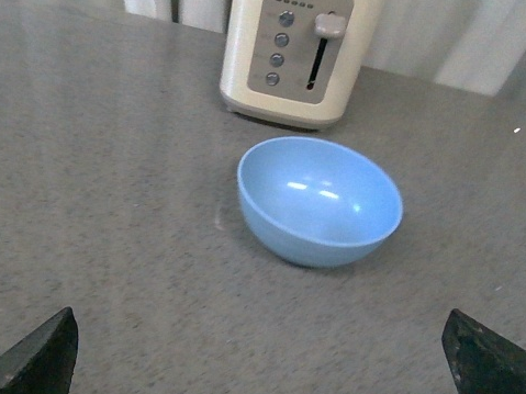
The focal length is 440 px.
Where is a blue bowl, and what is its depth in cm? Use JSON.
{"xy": [319, 203], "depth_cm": 40.7}
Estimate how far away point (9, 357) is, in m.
0.08
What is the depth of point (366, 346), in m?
0.31
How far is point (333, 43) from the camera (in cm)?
42.8
